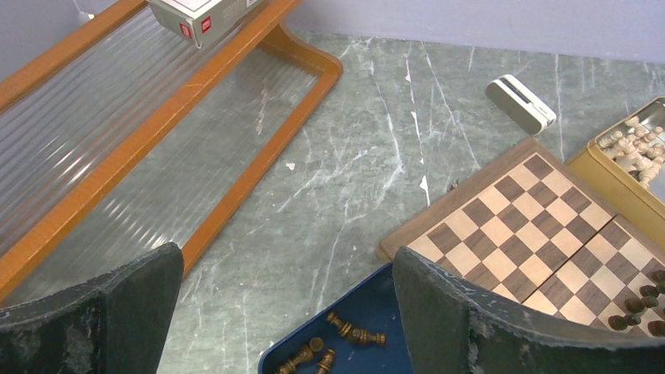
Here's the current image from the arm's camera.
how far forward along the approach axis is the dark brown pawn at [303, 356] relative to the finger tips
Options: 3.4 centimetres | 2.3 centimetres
3.4 centimetres
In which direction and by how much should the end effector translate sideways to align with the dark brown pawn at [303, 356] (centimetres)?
right: 0.8 centimetres
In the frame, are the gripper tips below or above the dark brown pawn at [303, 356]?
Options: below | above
above
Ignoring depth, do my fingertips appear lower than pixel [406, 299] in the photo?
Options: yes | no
no
